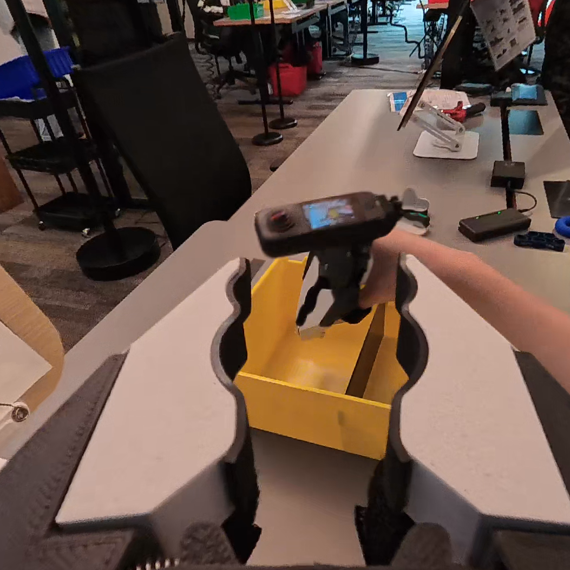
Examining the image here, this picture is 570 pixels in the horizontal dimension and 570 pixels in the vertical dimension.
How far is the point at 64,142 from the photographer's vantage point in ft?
8.12

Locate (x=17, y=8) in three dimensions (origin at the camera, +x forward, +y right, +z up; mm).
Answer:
(1631, -899, 943)

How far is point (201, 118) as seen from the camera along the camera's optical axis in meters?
1.18

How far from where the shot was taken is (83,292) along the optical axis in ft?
6.78

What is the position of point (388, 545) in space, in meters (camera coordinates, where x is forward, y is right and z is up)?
(0.360, 0.092, -0.225)

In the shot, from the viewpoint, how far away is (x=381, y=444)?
0.40 meters

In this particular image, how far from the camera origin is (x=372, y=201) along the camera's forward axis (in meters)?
0.38

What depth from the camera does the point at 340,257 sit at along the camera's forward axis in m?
0.41

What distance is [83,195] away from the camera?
269.1 centimetres

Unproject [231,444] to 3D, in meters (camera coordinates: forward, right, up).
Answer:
(0.074, -0.008, -0.027)

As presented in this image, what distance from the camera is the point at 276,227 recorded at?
0.37 m

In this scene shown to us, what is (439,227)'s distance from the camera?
855mm
